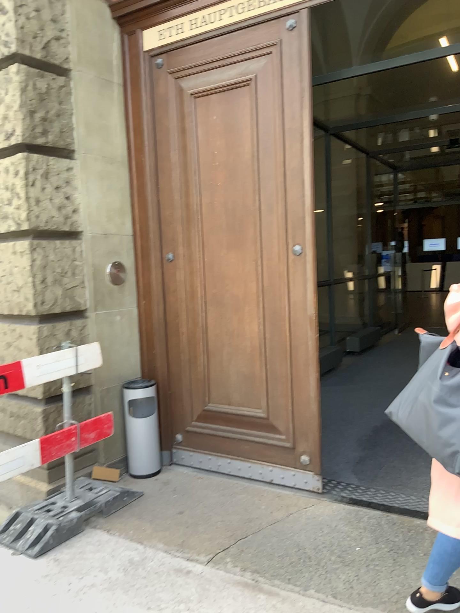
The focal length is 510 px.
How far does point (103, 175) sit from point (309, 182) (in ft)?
4.55

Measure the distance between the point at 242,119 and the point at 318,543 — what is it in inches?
94.9

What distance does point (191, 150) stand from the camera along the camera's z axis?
3334mm

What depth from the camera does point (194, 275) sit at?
3.42 m

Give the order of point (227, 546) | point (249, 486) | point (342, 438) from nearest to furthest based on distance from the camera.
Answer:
point (227, 546), point (249, 486), point (342, 438)

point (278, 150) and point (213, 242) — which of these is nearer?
point (278, 150)

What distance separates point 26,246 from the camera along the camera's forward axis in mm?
3119

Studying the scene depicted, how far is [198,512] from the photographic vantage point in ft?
9.54

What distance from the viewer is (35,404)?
3166 mm

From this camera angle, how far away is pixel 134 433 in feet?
10.9

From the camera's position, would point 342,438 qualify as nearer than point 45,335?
No

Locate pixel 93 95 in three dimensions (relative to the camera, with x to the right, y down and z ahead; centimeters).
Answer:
(-90, -137, 335)

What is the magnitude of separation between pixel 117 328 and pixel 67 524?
1262 millimetres

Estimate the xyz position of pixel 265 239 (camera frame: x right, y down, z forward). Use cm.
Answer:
(21, -40, 311)

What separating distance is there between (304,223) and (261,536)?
1.73 meters

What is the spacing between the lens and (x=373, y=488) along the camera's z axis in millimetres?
3215

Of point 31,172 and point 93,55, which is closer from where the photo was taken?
point 31,172

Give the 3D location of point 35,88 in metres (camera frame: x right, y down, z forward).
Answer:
(-1.16, -1.28, 3.04)

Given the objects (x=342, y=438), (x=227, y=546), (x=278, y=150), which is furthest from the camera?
(x=342, y=438)

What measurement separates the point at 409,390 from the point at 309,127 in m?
1.91

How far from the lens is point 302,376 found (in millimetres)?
3055

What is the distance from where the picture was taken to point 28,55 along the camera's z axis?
118 inches

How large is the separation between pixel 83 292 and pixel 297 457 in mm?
1711
